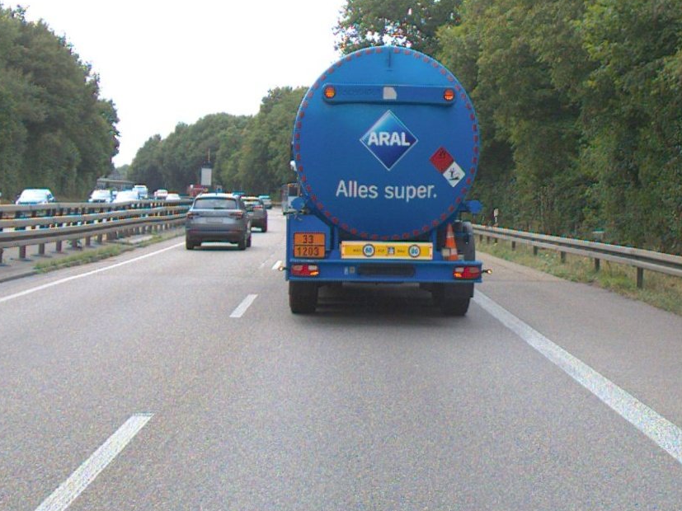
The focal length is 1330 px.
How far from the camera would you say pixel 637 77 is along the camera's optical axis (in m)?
27.9

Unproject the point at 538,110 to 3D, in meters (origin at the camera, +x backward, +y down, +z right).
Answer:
(-47.78, -5.00, 7.18)

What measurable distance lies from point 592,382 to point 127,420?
4.36 m

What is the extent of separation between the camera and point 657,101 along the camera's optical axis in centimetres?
3301

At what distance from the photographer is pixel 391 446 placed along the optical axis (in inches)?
340

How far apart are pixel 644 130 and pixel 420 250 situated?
2138 centimetres

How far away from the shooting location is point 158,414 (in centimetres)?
980

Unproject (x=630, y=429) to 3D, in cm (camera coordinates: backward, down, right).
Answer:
(-920, 115, 201)

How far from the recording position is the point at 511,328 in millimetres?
16664

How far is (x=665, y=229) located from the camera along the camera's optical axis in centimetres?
3359

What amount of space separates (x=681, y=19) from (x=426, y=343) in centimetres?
1344

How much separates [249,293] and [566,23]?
18.6 m

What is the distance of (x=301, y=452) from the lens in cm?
847

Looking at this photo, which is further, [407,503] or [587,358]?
[587,358]

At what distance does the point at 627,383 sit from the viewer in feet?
38.3

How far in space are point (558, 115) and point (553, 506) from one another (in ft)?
140

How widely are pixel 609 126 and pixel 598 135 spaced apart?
730 millimetres

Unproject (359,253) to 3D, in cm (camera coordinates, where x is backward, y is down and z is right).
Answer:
(-1584, -3, 23)

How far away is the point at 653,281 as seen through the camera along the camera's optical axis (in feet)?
80.0
